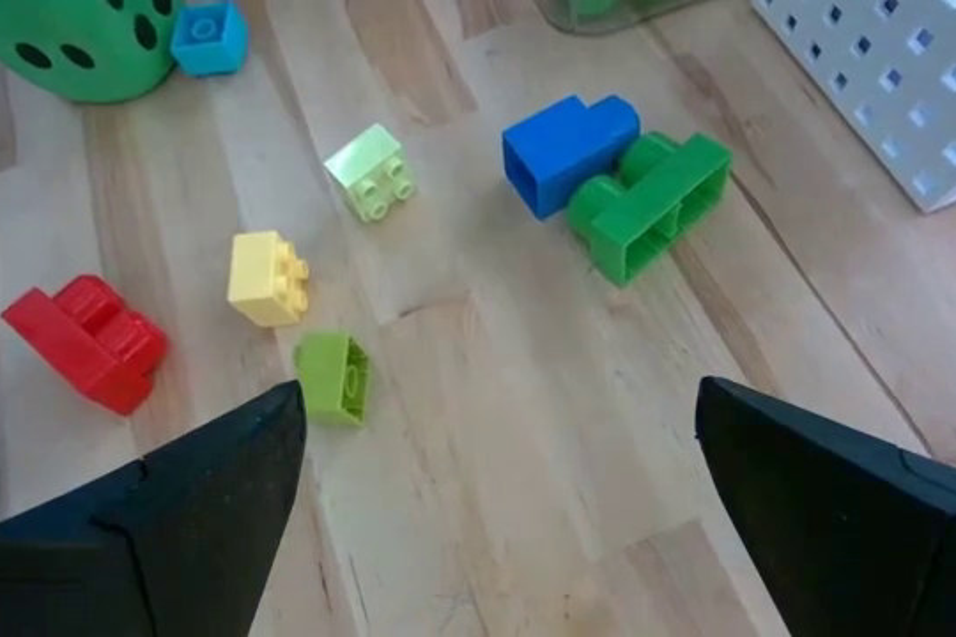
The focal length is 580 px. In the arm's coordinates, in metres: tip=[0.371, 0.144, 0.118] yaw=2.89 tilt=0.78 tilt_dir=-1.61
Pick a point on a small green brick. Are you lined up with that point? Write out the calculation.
Small green brick: at (331, 379)
Spot straight below the gripper: (556, 486)
Gap right in the image ≈ -0.081 m
Gap up in the image ≈ 0.038 m
Image right, in the arm's axes = (cos(yaw), sin(yaw)) = (cos(2.89), sin(2.89)) = (-0.969, 0.249)
Image up, in the arm's axes = (-sin(yaw), cos(yaw)) = (-0.249, -0.969)
Move = gap right * image right + gap up * image up = -0.081 * (-0.969, 0.249) + 0.038 * (-0.249, -0.969) = (0.069, -0.057) m
New position = tip + move = (0.371, 0.144) + (0.069, -0.057) = (0.440, 0.087) m
Distance to move = sqrt(0.069^2 + (-0.057)^2) = 0.089 m
Lined up (within 0.02 m)? 0.089 >= 0.02, so no
